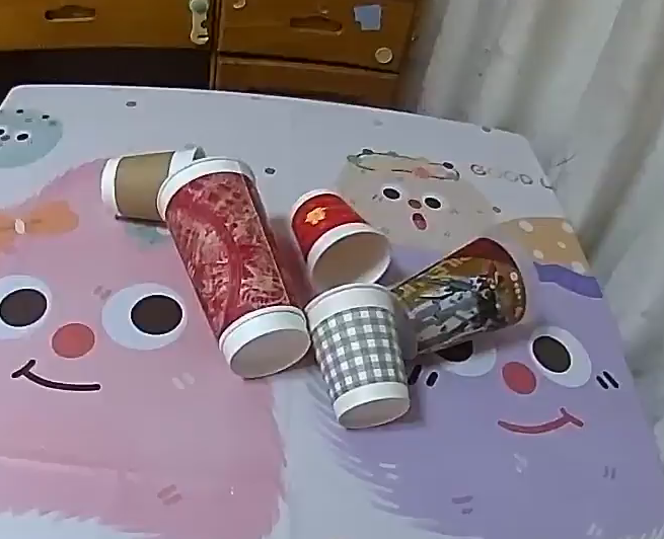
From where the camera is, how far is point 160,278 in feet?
1.754

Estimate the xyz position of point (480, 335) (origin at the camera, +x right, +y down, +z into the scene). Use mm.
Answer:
(138, 58, 565)

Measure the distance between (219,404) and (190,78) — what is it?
0.854m

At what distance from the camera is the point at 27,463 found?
1.276ft

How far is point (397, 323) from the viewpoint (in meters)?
0.476

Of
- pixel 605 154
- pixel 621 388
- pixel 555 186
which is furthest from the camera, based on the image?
pixel 555 186

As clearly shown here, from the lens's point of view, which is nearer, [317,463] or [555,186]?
[317,463]

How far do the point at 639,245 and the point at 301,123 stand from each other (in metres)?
0.415

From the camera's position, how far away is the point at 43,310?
48.6 centimetres

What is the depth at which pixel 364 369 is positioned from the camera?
0.438 m

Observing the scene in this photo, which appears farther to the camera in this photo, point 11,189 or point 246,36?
point 246,36

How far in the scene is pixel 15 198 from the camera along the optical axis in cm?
57.6

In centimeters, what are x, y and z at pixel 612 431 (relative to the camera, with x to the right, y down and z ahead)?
(26.3, 13.7, 52.1)

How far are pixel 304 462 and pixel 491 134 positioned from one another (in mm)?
571

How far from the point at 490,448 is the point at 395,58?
0.865m

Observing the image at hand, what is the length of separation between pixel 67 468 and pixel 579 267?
565 mm

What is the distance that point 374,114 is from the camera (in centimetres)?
80.5

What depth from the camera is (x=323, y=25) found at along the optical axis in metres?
1.091

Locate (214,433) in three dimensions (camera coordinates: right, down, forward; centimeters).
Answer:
(-8.6, 12.0, 44.1)

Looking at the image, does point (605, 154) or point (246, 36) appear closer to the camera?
point (605, 154)

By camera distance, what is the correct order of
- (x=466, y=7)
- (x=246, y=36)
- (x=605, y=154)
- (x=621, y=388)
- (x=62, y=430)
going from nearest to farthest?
1. (x=62, y=430)
2. (x=621, y=388)
3. (x=605, y=154)
4. (x=466, y=7)
5. (x=246, y=36)

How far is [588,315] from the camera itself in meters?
0.620

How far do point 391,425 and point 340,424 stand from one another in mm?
48
